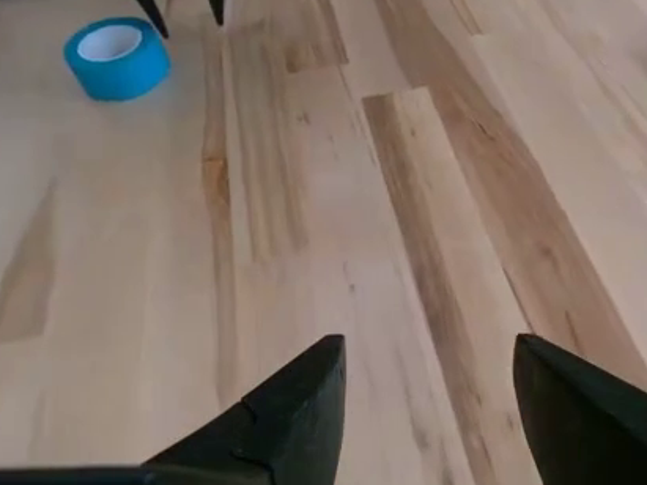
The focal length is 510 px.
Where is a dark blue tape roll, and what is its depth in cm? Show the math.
Location: (115, 52)
Endpoints: (78, 78), (158, 38)
Apparent span = sqrt((158 - 78)^2 + (78 - 38)^2) = 89 px
True span ≈ 5.9 cm
Distance from the camera = focal length * true span / apparent span = 510 * 5.9 / 89 = 33.8 cm
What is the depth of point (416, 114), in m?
0.323
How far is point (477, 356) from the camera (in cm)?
22.9
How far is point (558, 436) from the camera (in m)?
0.084
